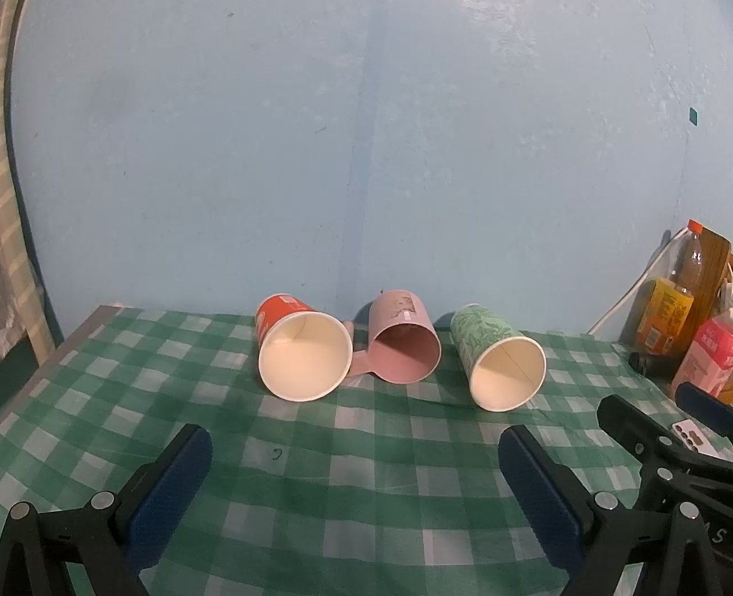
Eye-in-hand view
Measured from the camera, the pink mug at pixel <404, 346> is 0.385 meters away.
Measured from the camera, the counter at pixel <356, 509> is 0.213 meters away.
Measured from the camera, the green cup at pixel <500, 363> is 0.386 meters away.
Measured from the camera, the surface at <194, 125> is 0.335 meters away.
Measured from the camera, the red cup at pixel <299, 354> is 0.355 meters away.
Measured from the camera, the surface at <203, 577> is 0.143 meters away.
